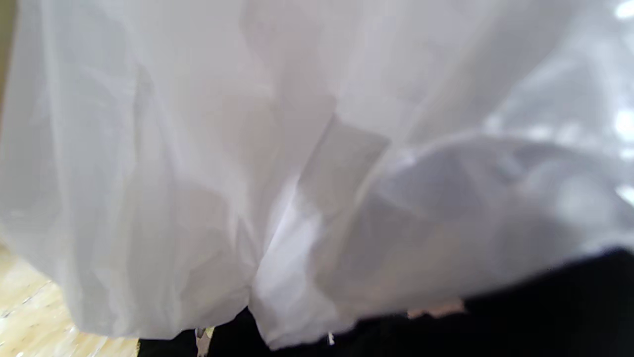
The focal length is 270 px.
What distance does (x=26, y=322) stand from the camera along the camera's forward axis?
151 millimetres

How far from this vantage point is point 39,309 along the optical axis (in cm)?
15.8

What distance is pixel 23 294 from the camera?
14.2 cm

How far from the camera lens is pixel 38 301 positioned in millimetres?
155
